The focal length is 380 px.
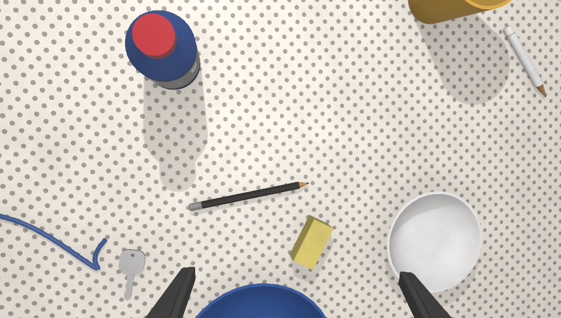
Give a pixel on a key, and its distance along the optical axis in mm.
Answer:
[131, 267], 404 mm

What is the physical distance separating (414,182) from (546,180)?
0.180 metres

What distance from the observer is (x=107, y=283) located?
15.93 inches

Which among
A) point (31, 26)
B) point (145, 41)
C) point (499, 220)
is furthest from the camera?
point (499, 220)

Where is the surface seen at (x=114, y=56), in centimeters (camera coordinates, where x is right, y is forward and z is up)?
(-16.9, 38.7, 10.4)

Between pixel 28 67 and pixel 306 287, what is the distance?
0.373 m

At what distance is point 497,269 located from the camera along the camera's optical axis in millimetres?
482

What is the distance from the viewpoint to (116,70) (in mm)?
389

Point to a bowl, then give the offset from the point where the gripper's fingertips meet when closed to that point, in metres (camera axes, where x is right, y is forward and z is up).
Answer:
(435, 240), offset (0.180, 0.301, -0.050)

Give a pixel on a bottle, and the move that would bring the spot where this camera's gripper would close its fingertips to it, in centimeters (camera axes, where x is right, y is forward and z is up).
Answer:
(163, 49), offset (-9.3, 12.2, 12.9)

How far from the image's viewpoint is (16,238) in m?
0.386

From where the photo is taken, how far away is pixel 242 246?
425 mm

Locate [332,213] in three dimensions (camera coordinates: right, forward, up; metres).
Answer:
(0.060, 0.440, -0.063)

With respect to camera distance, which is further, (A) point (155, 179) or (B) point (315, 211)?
(B) point (315, 211)

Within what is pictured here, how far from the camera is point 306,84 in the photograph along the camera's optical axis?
42.2cm

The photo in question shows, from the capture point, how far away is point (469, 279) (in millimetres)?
476

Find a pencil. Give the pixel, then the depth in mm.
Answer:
(246,195), 414 mm

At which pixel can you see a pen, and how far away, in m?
[524,58], 0.454 m

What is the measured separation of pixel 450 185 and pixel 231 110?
277 millimetres

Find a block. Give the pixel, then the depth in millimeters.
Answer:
(311, 242), 415 millimeters

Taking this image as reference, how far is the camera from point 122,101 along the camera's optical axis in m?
0.392

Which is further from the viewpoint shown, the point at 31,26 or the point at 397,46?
the point at 397,46

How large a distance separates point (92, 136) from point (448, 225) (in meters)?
0.415
